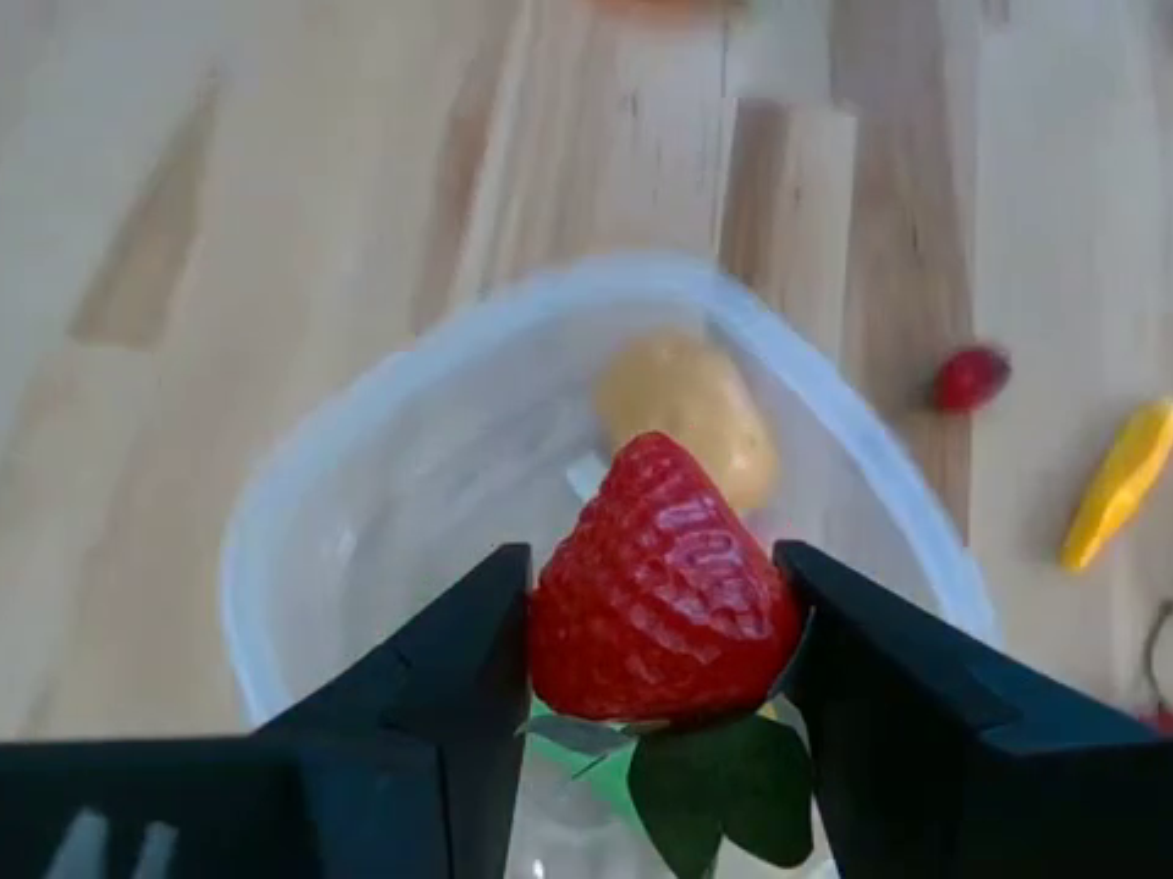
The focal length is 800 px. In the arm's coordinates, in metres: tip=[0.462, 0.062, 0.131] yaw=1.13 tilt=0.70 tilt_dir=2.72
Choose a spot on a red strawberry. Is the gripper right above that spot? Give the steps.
Red strawberry: pixel (658, 601)
Spot straight below the gripper: (660, 577)
Offset right in the picture: about -0.002 m
Offset up in the picture: about -0.007 m
Picture right, in the arm's axes = (cos(yaw), sin(yaw)) = (cos(1.13), sin(1.13)) = (0.427, 0.904)
Picture up, in the arm's axes = (-sin(yaw), cos(yaw)) = (-0.904, 0.427)
Move = offset right * picture right + offset up * picture up = -0.002 * (0.427, 0.904) + (-0.007) * (-0.904, 0.427) = (0.005, -0.005) m
Target = tip + move = (0.462, 0.062) + (0.005, -0.005) = (0.467, 0.057) m
Length of the move = sqrt(0.005^2 + (-0.005)^2) = 0.007 m
Lined up (within 0.02 m)? 0.007 < 0.02, so yes
